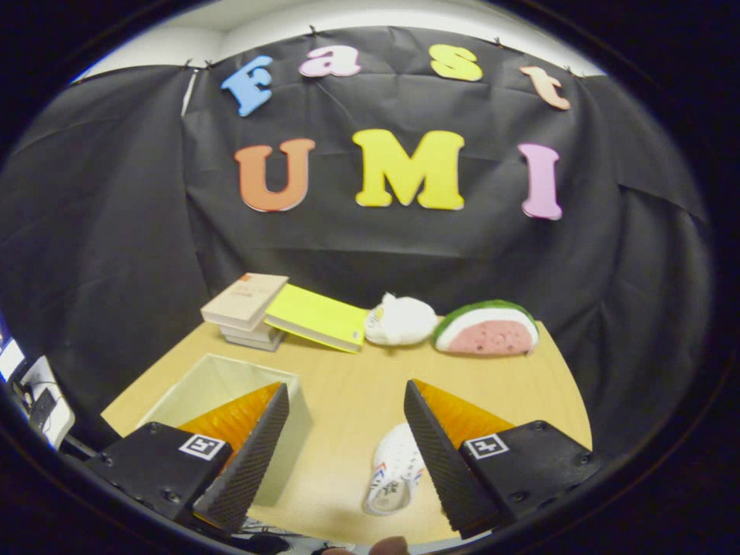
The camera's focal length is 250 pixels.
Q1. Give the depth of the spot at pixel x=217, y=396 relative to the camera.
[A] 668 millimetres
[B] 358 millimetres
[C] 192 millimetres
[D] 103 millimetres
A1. [B]

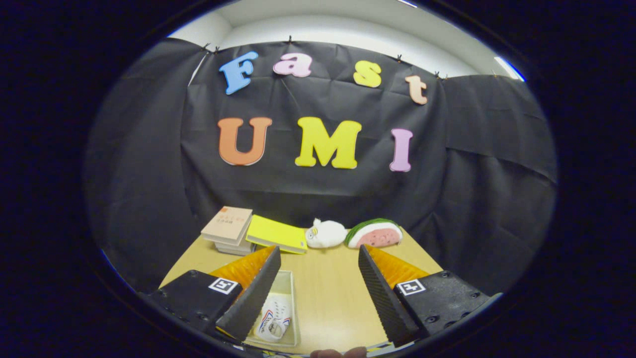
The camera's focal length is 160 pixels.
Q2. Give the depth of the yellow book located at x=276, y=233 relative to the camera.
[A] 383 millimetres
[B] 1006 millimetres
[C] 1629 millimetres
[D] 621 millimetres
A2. [D]

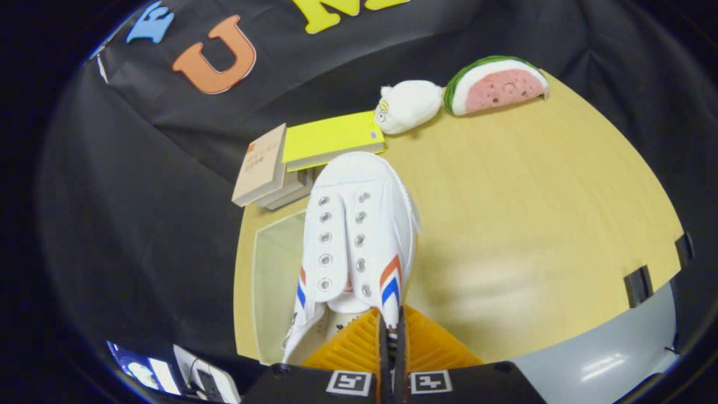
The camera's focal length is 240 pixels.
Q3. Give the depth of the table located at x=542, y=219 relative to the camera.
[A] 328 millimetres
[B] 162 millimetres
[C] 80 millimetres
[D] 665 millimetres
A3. [A]

